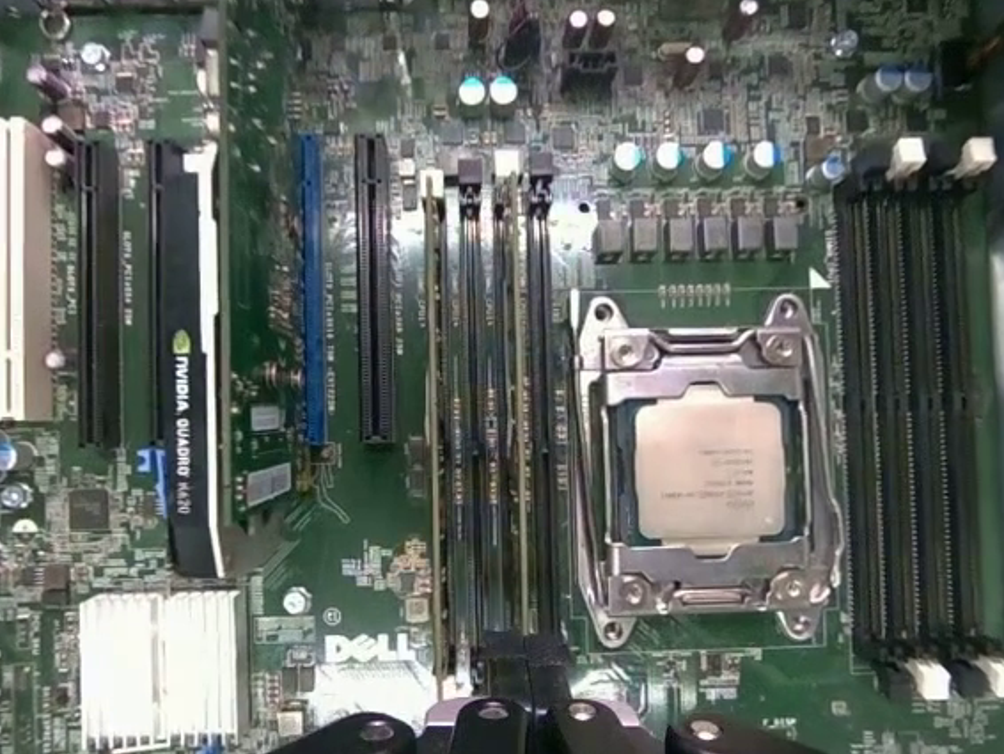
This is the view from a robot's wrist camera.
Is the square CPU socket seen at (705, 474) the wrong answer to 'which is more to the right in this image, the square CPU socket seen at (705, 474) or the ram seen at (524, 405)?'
no
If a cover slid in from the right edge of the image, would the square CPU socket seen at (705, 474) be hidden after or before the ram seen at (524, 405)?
before
